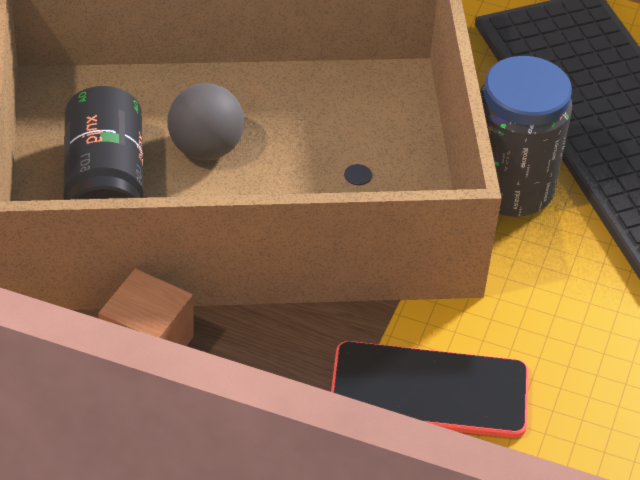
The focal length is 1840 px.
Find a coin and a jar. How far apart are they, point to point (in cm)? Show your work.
Coin: at (358, 174), depth: about 160.2 cm
Jar: at (103, 145), depth: about 152.1 cm
Gap in the image plane: about 21.4 cm
Depth gap = 160.2 - 152.1 = 8.1 cm
Total distance = sqrt(gap in the image plane^2 + depth gap^2) = sqrt(21.4^2 + 8.1^2) = 22.9 cm
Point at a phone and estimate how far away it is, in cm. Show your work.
Pixel: (437, 386)
Opposite edges: (333, 378), (527, 400)
Span in the image = sqrt((527 - 333)^2 + (400 - 378)^2) = 195 px
Real span: about 15.3 cm
Distance from the camera = focal length * real span / span in the image = 1840 * 15.3 / 195 = 144.4 cm
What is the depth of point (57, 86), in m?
1.66
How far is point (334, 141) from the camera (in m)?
1.63
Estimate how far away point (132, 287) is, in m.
1.44
